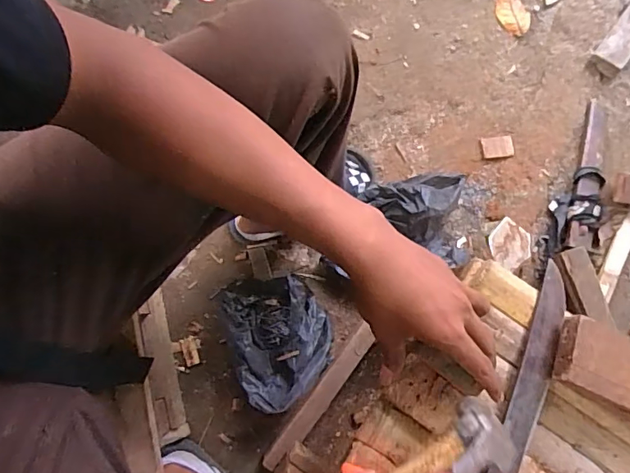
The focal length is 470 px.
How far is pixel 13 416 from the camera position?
0.408 metres

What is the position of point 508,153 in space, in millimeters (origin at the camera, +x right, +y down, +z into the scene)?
(381, -163, 927)

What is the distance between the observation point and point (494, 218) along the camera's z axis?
2.986 feet

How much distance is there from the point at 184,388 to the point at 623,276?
0.854m

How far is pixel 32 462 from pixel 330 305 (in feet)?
1.773

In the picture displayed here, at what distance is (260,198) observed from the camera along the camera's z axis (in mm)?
341

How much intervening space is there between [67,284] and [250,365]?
0.393 m

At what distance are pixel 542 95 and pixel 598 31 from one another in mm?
189

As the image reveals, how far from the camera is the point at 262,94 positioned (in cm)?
38.7

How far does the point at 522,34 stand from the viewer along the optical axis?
1008 mm

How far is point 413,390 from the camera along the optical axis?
0.418 metres

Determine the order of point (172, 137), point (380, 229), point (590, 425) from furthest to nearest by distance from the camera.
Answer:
point (590, 425) → point (380, 229) → point (172, 137)

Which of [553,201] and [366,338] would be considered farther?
[553,201]

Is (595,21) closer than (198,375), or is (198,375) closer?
(198,375)

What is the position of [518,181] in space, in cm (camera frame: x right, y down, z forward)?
(39.6, -10.6, 91.8)

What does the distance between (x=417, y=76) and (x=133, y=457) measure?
82.5cm

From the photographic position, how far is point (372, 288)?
0.353m

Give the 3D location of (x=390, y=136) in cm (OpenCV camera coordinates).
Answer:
(15.1, -19.9, 93.8)

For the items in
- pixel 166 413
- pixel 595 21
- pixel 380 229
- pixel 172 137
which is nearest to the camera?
pixel 172 137

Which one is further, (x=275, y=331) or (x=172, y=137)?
(x=275, y=331)

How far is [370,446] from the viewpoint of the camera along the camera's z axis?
430 millimetres

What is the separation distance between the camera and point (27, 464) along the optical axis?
40.8 centimetres

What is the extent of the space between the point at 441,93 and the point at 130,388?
774mm
